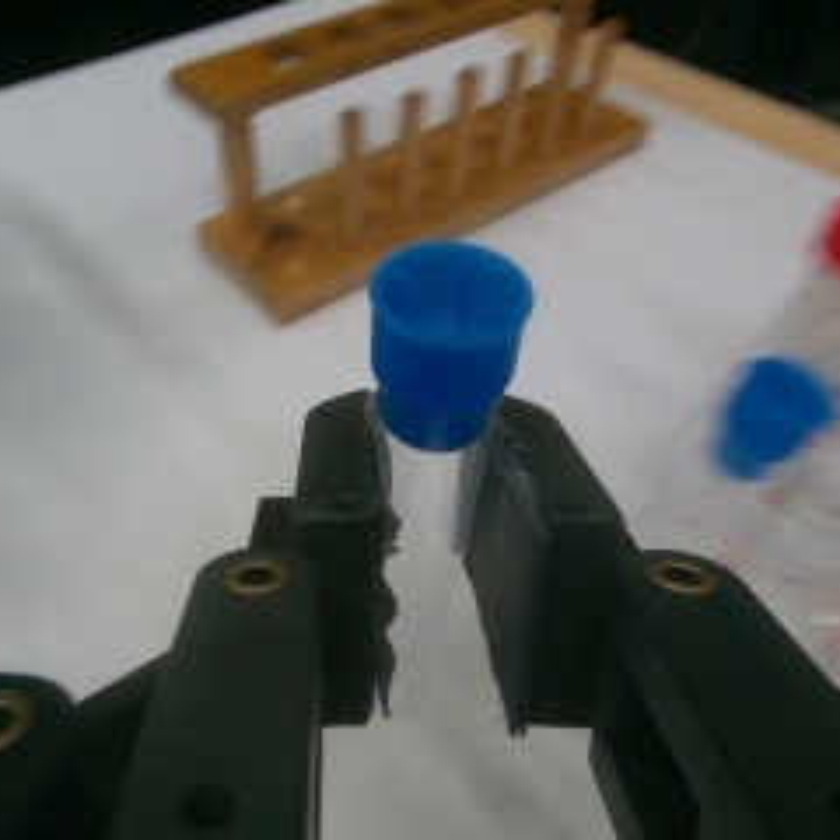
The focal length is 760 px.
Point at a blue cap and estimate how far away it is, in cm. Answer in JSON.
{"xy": [453, 344], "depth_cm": 6.0}
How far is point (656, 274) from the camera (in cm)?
33.9
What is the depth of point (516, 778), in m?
0.198
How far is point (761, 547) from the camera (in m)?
0.165
